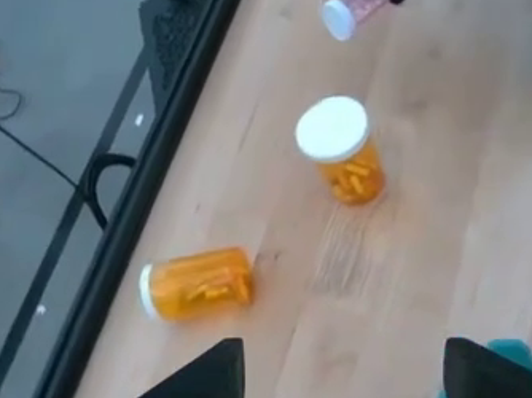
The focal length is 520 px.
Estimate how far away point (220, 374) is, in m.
0.087
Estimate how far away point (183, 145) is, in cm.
44.2
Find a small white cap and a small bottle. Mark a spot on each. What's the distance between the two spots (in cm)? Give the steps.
Small white cap: pixel (336, 15), depth ≈ 32.8 cm
Small bottle: pixel (333, 126), depth ≈ 30.7 cm
Offset in the image plane ≈ 7.8 cm
Depth offset = 32.8 − 30.7 = 2.1 cm
Straight-line distance = √(offset in the image plane² + depth offset²) = √(7.8² + 2.1²) = 8.1 cm
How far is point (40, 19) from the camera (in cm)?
227.3
